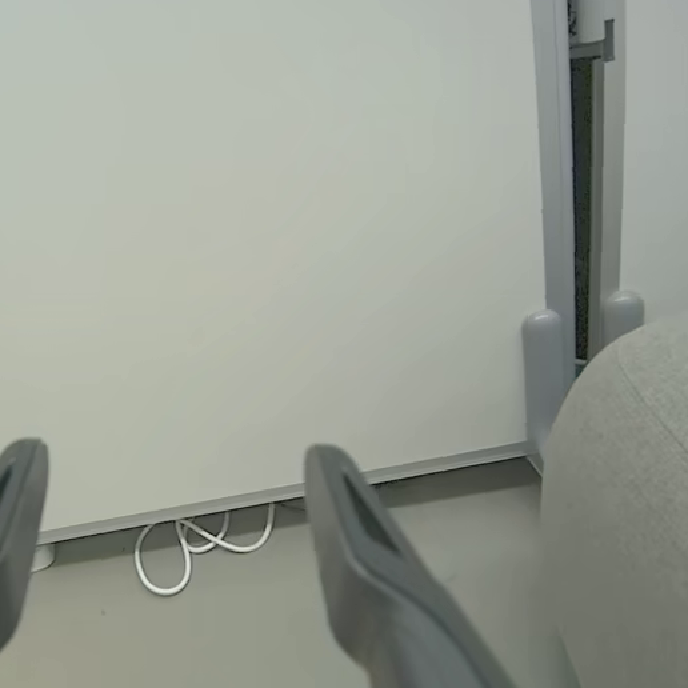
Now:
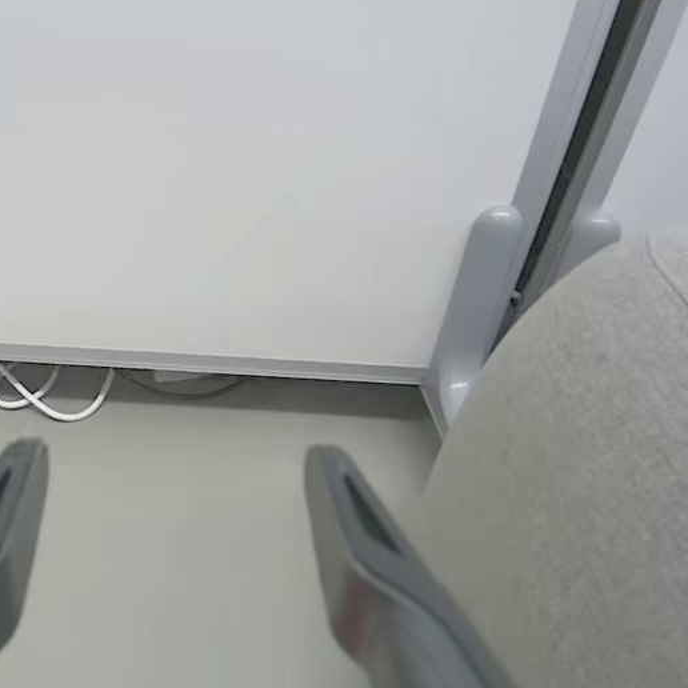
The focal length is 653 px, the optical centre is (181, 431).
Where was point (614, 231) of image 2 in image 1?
[637, 306]
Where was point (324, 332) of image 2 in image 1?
[432, 434]
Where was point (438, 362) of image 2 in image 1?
[532, 434]
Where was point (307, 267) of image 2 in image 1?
[403, 391]
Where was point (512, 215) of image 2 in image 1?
[550, 315]
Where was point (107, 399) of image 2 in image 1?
[273, 527]
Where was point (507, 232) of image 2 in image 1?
[550, 328]
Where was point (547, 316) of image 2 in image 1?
[571, 407]
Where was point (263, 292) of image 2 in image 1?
[375, 418]
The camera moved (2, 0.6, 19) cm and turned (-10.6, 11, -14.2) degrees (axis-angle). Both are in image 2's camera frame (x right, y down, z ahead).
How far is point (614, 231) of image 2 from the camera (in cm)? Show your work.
Match in image 1: (637, 306)
Lens distortion: too large to triangulate
Estimated depth: about 52.0 cm
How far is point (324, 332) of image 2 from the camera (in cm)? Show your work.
Match in image 1: (432, 434)
Lens distortion: small
Corrected for the turn = (432, 434) rotated by (10.6, -11, 14.2) degrees = (305, 360)
Disparity in y = 360 - 332 = 28 px
Pixels from centre = 360 - 431 = -71 px
Depth = (focal length * move down - pixels from centre * move ahead) / disparity = (653 * 0.6 - (-71) * 19) / 28 = (391.8 - (-1349)) / 28 = 1740.8 / 28 = 62.2 cm
